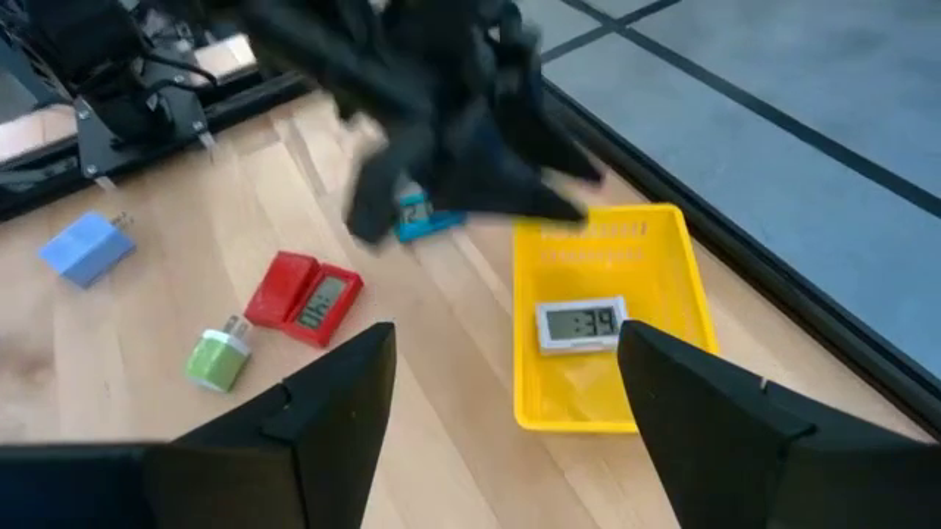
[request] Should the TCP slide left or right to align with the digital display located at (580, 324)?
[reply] right
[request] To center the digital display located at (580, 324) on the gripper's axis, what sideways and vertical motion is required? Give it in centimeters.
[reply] 6.4 to the right; 9.7 down
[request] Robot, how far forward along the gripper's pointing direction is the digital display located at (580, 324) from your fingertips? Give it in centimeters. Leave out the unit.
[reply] 19.2
